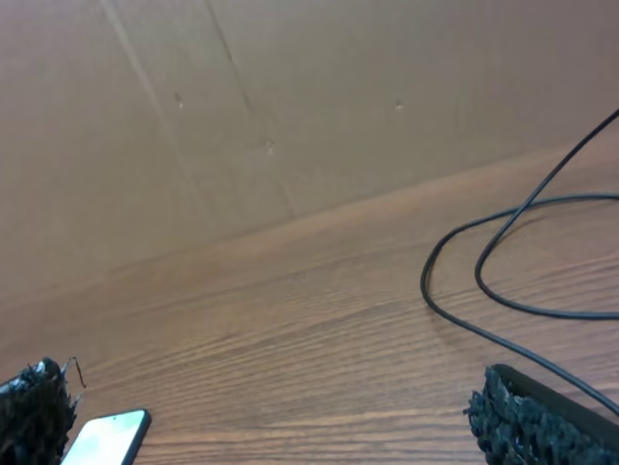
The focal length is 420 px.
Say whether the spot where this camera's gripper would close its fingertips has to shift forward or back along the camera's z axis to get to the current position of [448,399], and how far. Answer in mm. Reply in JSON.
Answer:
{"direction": "forward", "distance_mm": 202}

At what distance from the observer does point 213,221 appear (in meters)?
0.686

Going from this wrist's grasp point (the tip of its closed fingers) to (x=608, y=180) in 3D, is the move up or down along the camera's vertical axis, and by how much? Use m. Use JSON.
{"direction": "up", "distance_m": 0.090}

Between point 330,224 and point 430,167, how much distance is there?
16.2cm

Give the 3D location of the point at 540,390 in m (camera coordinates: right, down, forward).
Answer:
(0.043, 0.029, 0.080)

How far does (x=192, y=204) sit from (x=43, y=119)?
0.903ft

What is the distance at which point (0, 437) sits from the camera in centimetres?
6.7

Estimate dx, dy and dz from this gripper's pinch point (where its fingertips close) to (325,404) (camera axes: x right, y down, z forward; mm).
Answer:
(19, 100, 233)

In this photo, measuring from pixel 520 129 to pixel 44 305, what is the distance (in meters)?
0.823

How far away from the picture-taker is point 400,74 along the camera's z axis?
1.819 ft

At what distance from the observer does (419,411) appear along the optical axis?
29.7 centimetres

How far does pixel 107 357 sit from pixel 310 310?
0.265 meters

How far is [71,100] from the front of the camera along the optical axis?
62.3 cm

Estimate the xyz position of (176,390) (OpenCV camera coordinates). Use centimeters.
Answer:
(-13.1, 15.5, 40.2)

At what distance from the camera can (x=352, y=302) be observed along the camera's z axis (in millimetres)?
428

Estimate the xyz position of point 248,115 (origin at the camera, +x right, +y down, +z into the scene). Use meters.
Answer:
(-0.090, -0.169, 0.602)

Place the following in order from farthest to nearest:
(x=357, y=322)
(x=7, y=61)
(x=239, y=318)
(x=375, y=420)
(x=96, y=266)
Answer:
(x=96, y=266) > (x=7, y=61) > (x=239, y=318) > (x=357, y=322) > (x=375, y=420)

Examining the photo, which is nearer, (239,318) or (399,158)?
(239,318)

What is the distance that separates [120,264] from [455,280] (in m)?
0.598

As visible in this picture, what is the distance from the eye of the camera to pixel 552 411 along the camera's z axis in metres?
0.075

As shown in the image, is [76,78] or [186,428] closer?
[186,428]

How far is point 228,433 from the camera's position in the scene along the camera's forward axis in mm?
334

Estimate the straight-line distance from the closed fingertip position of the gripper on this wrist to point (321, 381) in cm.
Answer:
27.1

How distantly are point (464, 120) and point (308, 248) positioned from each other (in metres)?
0.269

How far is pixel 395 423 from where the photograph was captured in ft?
0.967

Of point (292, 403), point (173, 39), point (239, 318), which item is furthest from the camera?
point (173, 39)

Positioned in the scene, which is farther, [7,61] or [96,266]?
[96,266]
